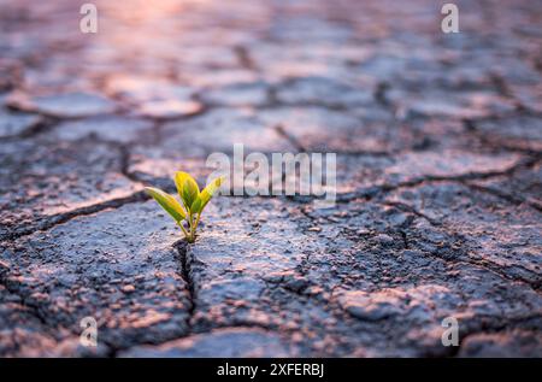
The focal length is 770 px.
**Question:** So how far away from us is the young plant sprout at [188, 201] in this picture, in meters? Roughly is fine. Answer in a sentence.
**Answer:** The depth of the young plant sprout at [188, 201] is 0.59 meters.

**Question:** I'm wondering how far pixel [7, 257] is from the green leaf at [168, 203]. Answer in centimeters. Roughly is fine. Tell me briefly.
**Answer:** Straight-line distance, the green leaf at [168, 203] to pixel [7, 257]: 13 centimeters.

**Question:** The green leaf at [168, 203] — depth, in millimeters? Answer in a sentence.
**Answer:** The green leaf at [168, 203] lies at roughly 572 millimeters from the camera.

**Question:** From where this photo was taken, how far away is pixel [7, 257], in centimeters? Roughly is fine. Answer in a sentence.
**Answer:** The estimated depth of pixel [7, 257] from the camera is 57 centimeters.

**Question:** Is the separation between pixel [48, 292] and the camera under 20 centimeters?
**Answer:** No.

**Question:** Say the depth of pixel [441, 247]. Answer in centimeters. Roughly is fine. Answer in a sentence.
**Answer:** Seen from the camera, pixel [441, 247] lies at a depth of 60 centimeters.

